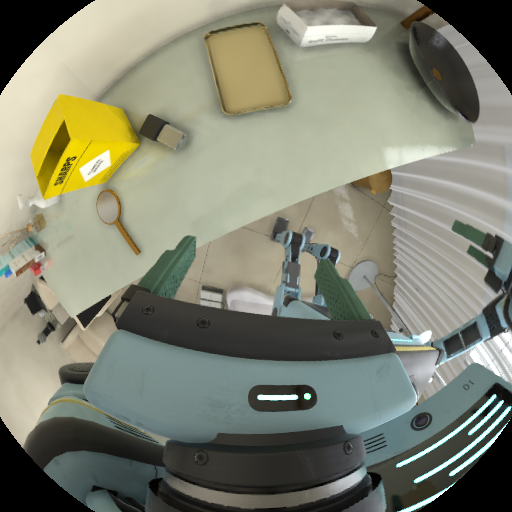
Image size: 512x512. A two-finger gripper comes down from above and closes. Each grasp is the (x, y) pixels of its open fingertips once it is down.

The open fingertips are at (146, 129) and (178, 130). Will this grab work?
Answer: No

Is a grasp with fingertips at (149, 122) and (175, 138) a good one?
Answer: No

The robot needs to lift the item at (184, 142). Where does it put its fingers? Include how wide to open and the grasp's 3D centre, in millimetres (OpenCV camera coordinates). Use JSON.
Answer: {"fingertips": [[158, 148], [175, 120]], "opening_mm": 71, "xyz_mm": [-189, -257, 292]}

